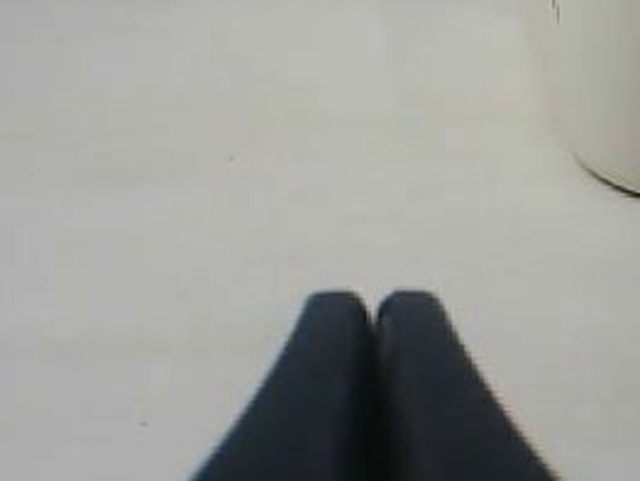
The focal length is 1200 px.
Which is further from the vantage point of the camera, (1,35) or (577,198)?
(1,35)

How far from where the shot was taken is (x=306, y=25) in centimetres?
62.7

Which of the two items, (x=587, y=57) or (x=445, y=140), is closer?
(x=587, y=57)

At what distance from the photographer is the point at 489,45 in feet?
1.995

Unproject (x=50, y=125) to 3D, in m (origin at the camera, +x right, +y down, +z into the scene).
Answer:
(-0.121, -0.051, 0.541)

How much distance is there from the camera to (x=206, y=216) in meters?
0.484

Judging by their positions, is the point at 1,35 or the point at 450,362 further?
the point at 1,35

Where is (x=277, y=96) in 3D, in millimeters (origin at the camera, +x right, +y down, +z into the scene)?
(-20, -67, 563)

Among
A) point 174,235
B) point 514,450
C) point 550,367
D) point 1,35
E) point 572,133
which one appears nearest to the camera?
point 514,450

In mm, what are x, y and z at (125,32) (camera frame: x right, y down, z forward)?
(-101, -107, 619)

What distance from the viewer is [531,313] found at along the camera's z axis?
0.436m

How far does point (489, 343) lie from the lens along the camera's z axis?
423mm

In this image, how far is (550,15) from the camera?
0.529m

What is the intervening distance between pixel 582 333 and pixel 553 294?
2.2cm

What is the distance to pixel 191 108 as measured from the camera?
55.4 cm

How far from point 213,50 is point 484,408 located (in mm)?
524

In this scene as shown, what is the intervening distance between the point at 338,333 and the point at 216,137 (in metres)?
0.430

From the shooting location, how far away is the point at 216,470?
87mm

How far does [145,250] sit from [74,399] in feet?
0.263

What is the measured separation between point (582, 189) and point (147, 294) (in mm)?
185

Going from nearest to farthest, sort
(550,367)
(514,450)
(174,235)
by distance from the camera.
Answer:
(514,450) → (550,367) → (174,235)

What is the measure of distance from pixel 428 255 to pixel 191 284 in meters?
0.090

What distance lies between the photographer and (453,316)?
0.435 m
